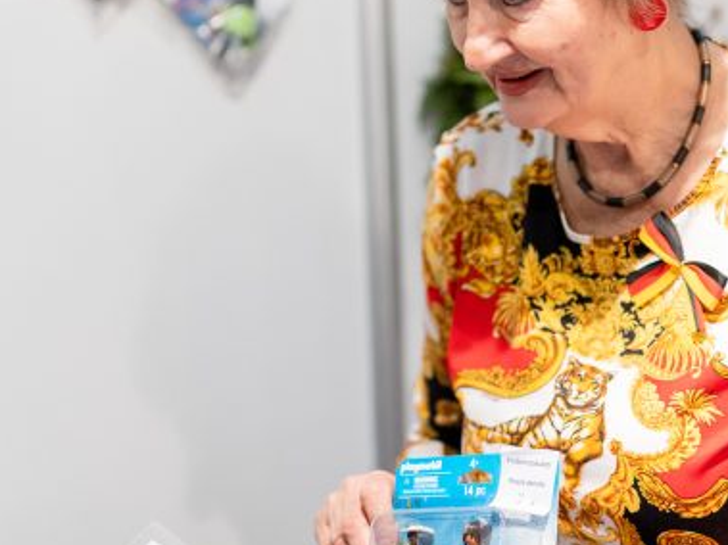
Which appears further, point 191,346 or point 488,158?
point 191,346

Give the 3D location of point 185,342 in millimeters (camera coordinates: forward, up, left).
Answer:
(2779, -109, 278)

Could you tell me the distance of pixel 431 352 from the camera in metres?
2.24

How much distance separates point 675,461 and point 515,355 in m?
0.24

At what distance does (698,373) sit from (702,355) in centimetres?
2

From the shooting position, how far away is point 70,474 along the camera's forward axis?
2.67m

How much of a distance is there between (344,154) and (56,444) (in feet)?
2.17

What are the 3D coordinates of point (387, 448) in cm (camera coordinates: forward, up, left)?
(297, -29, -4)

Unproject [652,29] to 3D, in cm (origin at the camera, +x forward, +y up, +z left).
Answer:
(196, 27, -32)

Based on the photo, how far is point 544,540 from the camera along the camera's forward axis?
5.56 feet

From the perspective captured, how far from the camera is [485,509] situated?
5.64 ft

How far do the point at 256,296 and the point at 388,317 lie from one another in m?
0.24

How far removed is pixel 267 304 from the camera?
2.85m

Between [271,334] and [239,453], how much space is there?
20cm

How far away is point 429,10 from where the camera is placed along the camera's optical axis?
9.54 ft

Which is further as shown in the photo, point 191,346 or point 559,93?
point 191,346

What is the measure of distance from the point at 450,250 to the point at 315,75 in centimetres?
77

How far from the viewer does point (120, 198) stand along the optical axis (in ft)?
8.84

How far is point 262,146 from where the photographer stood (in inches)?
111

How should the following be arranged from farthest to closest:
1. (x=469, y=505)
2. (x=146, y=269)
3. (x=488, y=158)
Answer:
(x=146, y=269) → (x=488, y=158) → (x=469, y=505)

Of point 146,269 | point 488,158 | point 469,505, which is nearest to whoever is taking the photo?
point 469,505

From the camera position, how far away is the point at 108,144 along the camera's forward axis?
2.67 m

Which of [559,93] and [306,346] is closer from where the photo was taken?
[559,93]
